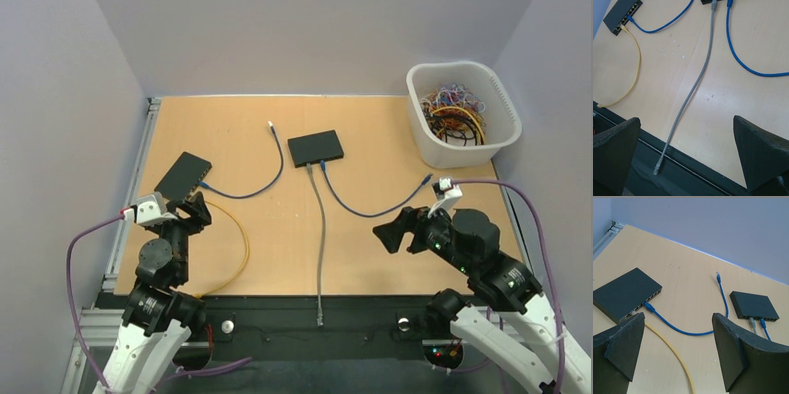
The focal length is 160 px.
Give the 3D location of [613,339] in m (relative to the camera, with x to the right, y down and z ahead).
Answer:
(-0.042, 0.024, 0.084)

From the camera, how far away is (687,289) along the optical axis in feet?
1.690

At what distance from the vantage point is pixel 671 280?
0.515 meters

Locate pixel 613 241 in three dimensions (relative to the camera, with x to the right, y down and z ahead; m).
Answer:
(-0.265, -0.187, 0.536)

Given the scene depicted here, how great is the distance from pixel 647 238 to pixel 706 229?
0.237m

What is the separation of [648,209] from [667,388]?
0.591 metres

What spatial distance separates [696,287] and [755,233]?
0.331 m

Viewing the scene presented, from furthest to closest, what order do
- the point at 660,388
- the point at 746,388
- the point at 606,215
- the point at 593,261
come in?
1. the point at 606,215
2. the point at 593,261
3. the point at 660,388
4. the point at 746,388

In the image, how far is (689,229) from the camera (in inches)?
25.17

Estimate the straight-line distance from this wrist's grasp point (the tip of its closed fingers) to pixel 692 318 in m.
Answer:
0.303

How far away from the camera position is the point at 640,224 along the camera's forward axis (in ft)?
2.093

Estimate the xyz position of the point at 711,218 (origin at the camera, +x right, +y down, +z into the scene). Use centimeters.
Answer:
(7.5, -29.0, 60.3)

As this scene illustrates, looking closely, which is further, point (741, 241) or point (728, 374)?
point (741, 241)

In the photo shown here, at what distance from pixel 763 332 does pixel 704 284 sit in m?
0.247

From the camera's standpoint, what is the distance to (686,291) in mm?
507

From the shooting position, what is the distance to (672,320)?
421 millimetres

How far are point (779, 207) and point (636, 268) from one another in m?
0.522

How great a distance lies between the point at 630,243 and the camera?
55.8 centimetres

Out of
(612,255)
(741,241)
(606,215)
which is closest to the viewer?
(612,255)

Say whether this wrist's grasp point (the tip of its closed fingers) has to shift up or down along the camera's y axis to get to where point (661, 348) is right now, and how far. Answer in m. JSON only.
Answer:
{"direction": "down", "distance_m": 0.103}

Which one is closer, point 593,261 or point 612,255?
point 593,261

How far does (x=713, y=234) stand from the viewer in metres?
0.648

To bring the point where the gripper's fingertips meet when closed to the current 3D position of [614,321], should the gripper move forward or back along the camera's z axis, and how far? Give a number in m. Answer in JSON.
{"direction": "forward", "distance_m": 0.206}

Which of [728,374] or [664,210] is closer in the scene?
[728,374]

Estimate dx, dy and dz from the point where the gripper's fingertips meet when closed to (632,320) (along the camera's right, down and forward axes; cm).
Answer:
(-3.2, 0.0, -3.1)

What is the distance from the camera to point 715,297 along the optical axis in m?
0.538

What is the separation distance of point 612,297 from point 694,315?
0.221 meters
